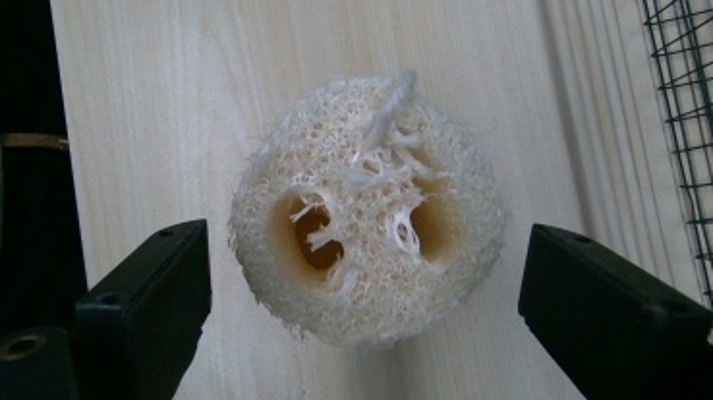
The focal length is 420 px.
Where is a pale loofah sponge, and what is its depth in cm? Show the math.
Position in the image: (366, 225)
Endpoints: (268, 306), (459, 128)
Span in the image = √((459 - 268)² + (306 - 128)²) = 261 px
Physical span ≈ 5.8 cm
Depth = focal length · physical span / span in the image = 420 · 5.8 / 261 = 9.3 cm
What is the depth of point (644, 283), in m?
0.069
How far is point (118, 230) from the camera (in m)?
0.182
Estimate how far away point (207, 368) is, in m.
0.175
